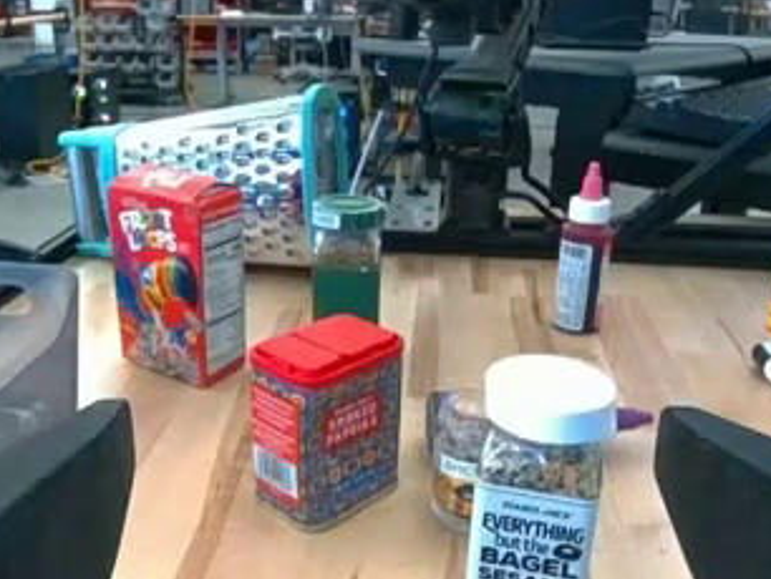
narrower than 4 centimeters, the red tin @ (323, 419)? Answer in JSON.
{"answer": false}
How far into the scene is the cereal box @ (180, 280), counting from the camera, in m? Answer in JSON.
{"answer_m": 0.518}
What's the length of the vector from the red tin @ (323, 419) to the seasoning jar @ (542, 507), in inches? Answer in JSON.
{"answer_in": 4.5}
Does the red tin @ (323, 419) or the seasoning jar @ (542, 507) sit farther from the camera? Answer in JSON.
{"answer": "red tin"}
